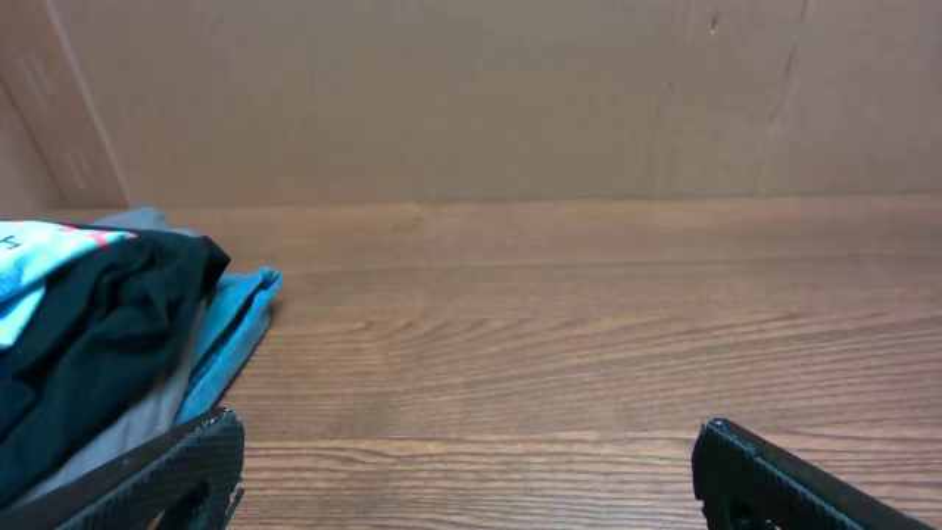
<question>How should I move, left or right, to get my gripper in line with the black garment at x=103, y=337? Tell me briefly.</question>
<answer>My answer: left.</answer>
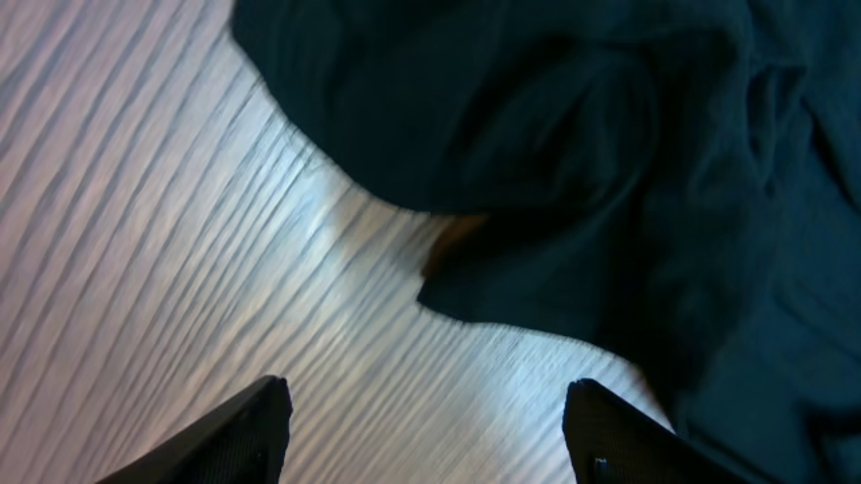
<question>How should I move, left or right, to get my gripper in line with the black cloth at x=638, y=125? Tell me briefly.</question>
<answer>My answer: right.</answer>
